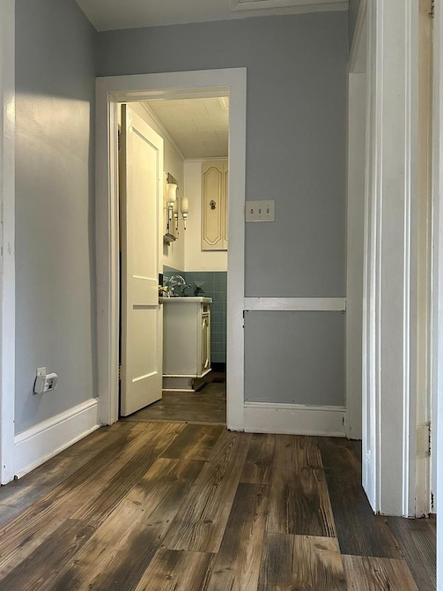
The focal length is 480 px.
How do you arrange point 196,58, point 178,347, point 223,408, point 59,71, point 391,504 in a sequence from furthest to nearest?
point 178,347 → point 223,408 → point 196,58 → point 59,71 → point 391,504

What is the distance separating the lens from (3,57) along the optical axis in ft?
6.35

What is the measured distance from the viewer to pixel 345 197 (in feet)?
8.97

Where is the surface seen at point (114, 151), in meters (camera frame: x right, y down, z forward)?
(-0.65, -0.88, 2.97)

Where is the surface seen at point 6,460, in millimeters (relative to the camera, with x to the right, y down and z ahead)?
(-868, 664, 1891)

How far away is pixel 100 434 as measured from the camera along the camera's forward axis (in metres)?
2.65

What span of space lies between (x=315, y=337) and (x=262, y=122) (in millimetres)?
1270

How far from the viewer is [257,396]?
9.09 ft

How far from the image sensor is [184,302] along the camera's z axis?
174 inches

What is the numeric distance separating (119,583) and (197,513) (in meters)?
0.47

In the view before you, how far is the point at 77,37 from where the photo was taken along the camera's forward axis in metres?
2.67

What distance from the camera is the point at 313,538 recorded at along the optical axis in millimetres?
1447

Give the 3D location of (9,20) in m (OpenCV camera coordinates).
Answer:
(-0.86, -1.11, 1.98)

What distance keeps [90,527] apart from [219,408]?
6.55 feet

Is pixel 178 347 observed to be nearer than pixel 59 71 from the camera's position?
No

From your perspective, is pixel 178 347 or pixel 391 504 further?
pixel 178 347

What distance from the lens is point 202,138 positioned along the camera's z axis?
5179 mm

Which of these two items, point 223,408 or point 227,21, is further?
point 223,408

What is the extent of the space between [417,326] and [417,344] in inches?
2.4

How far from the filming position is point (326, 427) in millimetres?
2701

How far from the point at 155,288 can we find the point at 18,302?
1.67 metres

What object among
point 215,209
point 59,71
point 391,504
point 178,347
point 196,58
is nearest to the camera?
point 391,504

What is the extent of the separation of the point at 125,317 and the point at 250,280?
0.84 m
